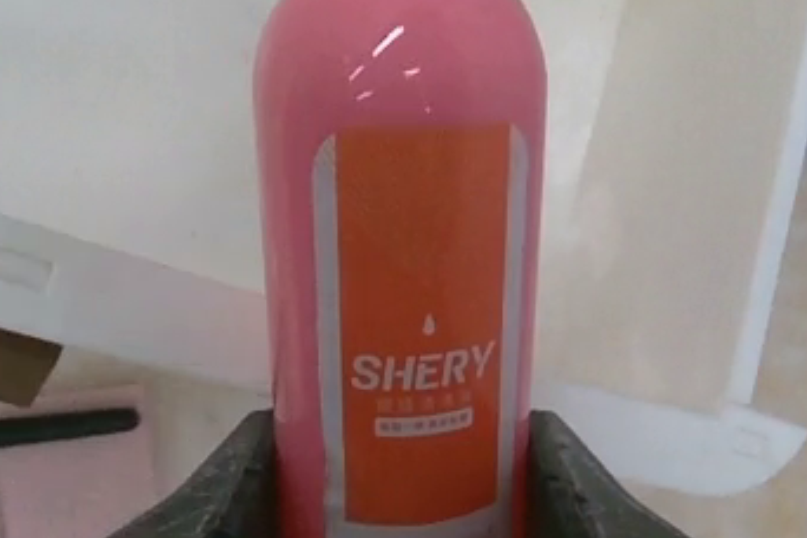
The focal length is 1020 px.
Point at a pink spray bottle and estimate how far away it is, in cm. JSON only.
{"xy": [397, 60], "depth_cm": 9.7}
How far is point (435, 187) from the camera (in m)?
0.101
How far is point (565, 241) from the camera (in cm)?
23.3
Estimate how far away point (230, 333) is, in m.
0.138
